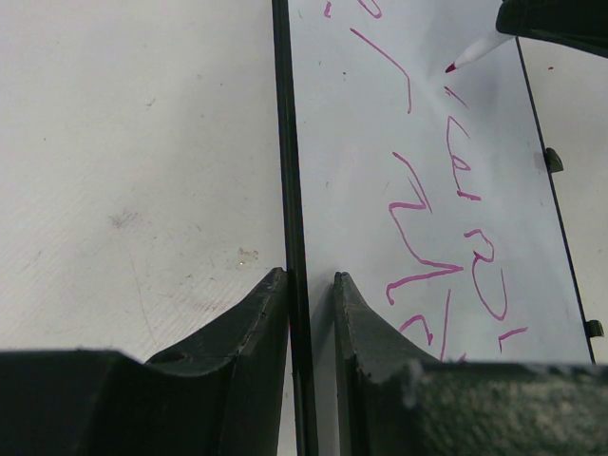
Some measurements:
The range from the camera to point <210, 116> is 357 millimeters.
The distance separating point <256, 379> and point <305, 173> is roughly 91 millimeters.
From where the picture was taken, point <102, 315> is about 301 millimeters away.
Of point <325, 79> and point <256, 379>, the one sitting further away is point <325, 79>.
